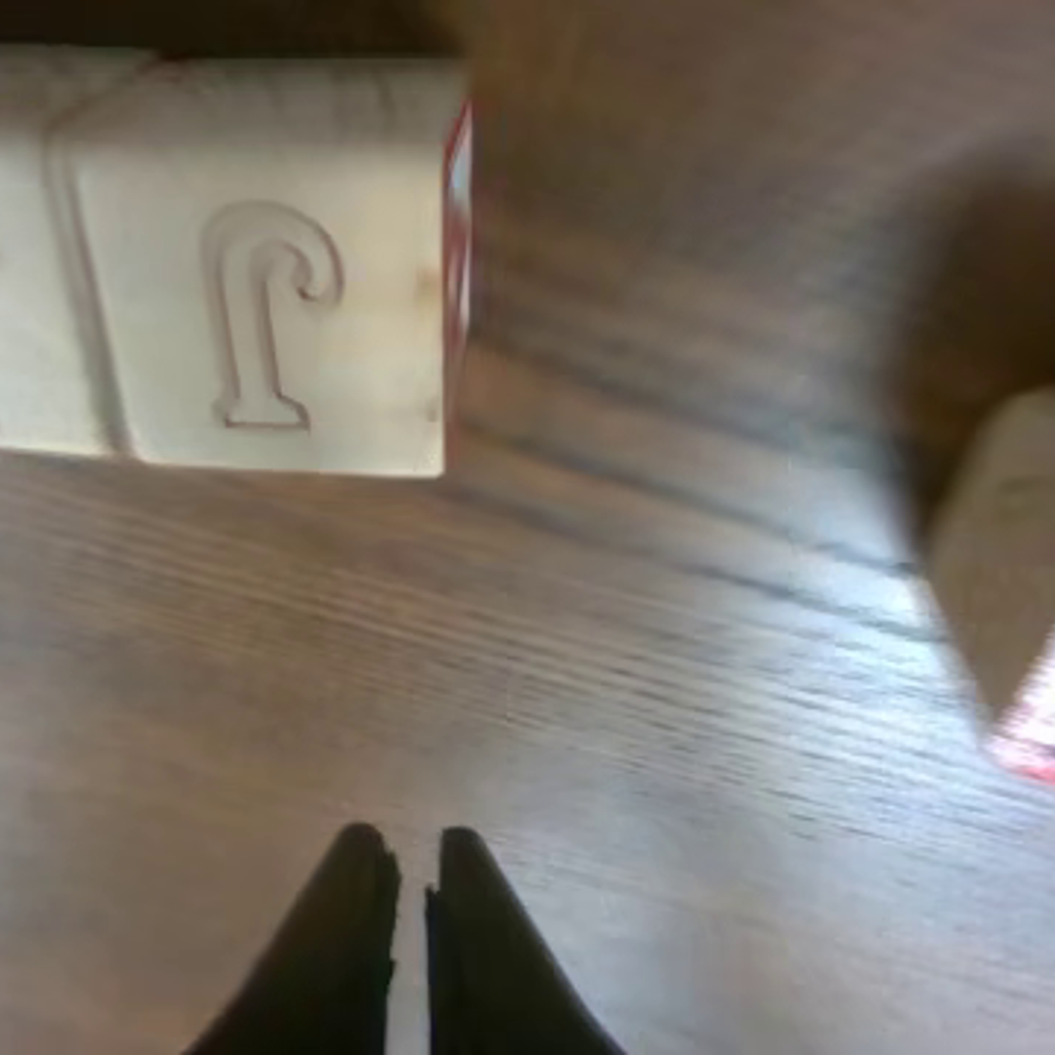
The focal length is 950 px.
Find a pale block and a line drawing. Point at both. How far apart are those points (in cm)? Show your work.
Pale block: pixel (268, 174), depth ≈ 7.3 cm
Line drawing: pixel (259, 238), depth ≈ 7.6 cm
Difference across the image ≈ 0.4 cm
Depth difference = 7.6 - 7.3 = 0.3 cm
Straight-line distance = √(difference across the image² + depth difference²) = √(0.4² + 0.3²) = 0.5 cm
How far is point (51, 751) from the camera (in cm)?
16.6
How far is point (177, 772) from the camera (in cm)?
16.5
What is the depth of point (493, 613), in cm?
13.4
